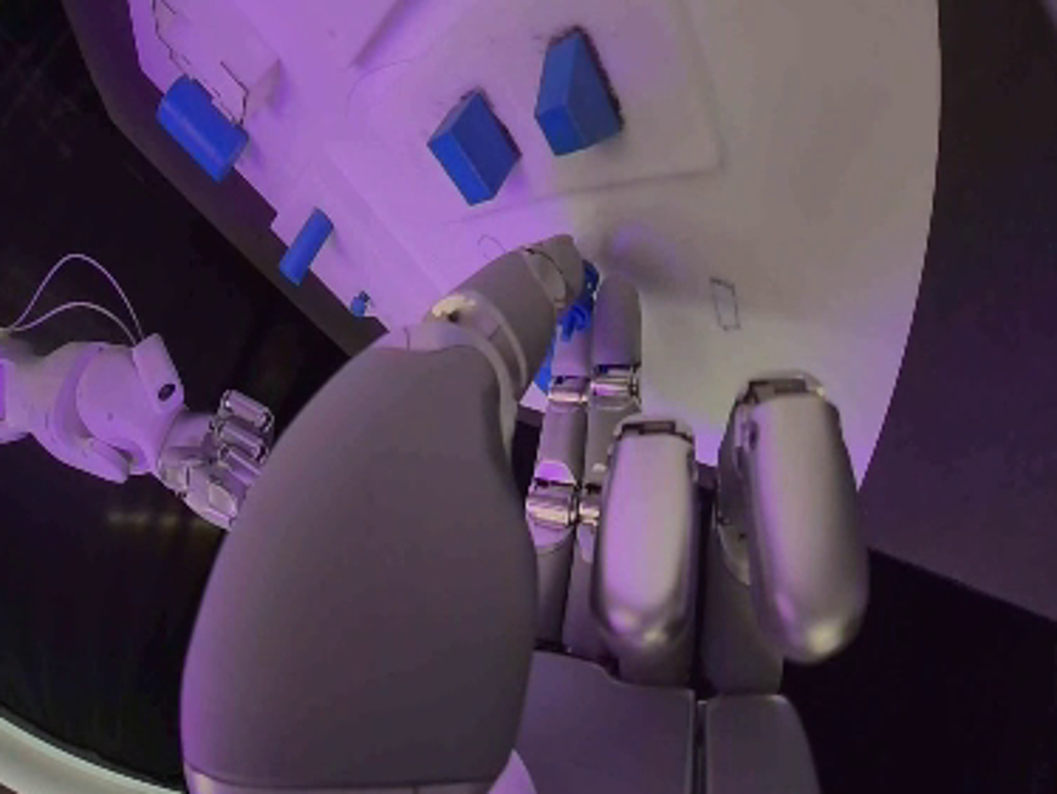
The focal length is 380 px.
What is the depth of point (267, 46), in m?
0.124
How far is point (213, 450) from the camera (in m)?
0.307
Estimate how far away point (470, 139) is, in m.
0.096
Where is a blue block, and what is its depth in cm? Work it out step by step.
Position in the image: (470, 142)
Edges: (451, 114), (501, 186)
Size in the image = sqrt((501 - 451)**2 + (186 - 114)**2) = 88 px
Actual size ~ 2.2 cm
Depth = focal length * actual size / size in the image = 380 * 2.2 / 88 = 9.5 cm
